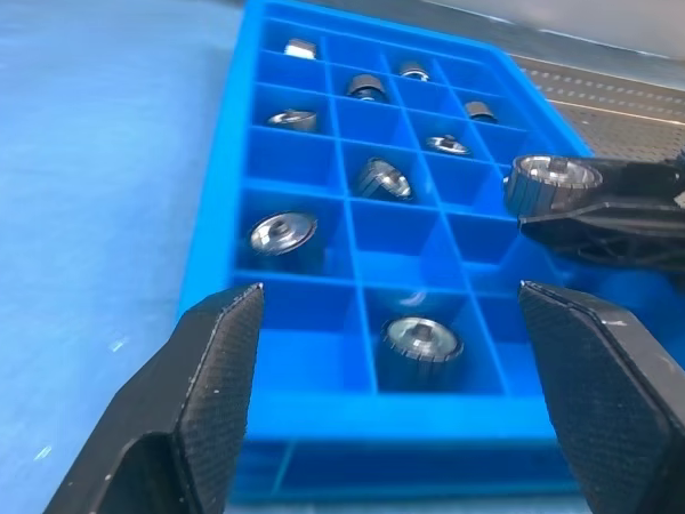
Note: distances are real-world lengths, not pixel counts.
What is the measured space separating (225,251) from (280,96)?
0.175 metres

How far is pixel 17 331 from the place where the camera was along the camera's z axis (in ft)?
0.585

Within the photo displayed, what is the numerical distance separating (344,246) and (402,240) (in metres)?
0.047

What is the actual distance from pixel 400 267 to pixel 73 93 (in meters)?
0.267

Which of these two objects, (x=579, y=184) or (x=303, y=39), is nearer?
(x=579, y=184)

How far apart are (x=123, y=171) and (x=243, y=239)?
0.351ft

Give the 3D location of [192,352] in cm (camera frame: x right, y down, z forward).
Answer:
(-2.3, 1.5, 6.8)

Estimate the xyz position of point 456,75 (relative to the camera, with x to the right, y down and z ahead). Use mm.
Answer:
(103, -164, 401)

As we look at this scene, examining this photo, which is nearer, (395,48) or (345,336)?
(345,336)

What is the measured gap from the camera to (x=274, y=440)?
0.116 meters

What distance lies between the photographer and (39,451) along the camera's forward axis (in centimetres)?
14.9

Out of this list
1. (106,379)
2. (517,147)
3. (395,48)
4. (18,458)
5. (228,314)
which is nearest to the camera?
(228,314)

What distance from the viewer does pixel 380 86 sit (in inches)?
13.17

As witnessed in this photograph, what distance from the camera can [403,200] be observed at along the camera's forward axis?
0.254 m

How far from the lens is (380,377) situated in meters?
0.179

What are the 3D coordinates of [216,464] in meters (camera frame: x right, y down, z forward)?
(-0.020, 0.033, 0.070)

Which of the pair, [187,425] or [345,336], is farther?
[345,336]

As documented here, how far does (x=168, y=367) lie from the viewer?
0.217 feet

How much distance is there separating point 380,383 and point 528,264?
11.1 centimetres

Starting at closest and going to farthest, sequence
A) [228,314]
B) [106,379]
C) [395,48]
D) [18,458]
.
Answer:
[228,314] < [18,458] < [106,379] < [395,48]

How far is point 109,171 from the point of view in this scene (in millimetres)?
263

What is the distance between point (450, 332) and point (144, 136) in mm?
233

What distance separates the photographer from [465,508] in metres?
0.162
